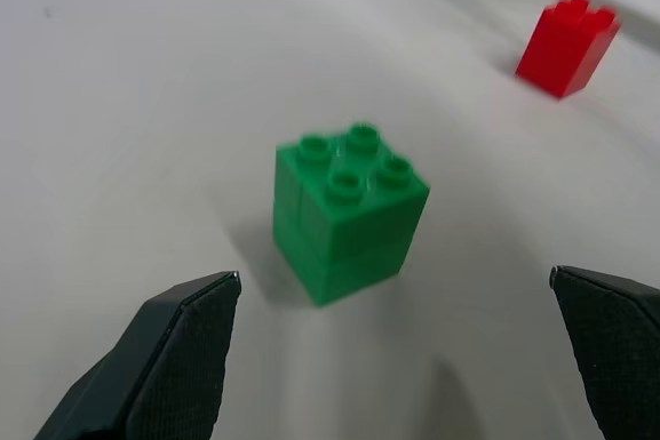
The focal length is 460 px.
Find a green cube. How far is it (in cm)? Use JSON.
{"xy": [349, 197], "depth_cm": 11.1}
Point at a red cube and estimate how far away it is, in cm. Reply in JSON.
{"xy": [572, 37], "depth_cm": 22.2}
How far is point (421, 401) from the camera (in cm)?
11.7
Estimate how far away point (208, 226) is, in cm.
14.5
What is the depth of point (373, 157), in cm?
12.4
